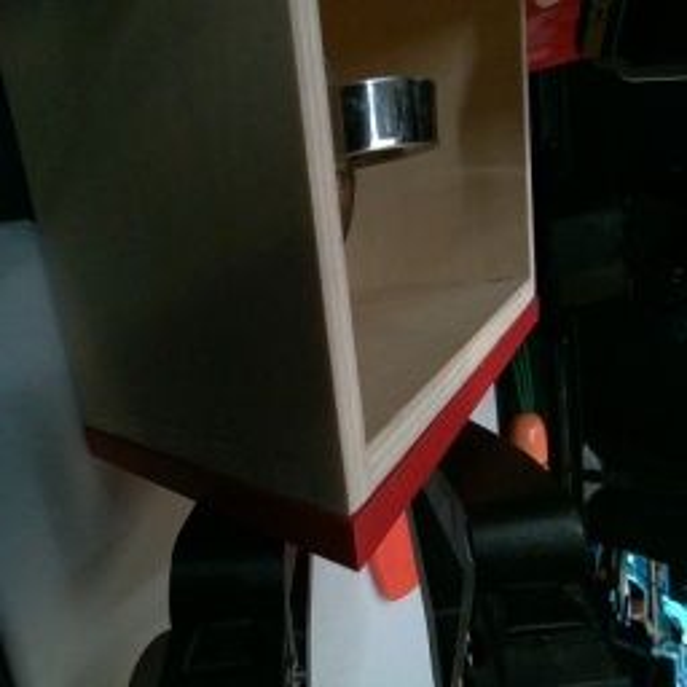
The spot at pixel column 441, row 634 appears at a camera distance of 10.1 centimetres.
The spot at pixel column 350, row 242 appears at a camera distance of 14.2 centimetres.
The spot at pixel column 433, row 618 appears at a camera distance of 10.2 centimetres.
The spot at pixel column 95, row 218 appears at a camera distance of 8.2 centimetres.
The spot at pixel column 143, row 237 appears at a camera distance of 7.4 centimetres.
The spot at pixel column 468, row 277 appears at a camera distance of 12.3 centimetres.
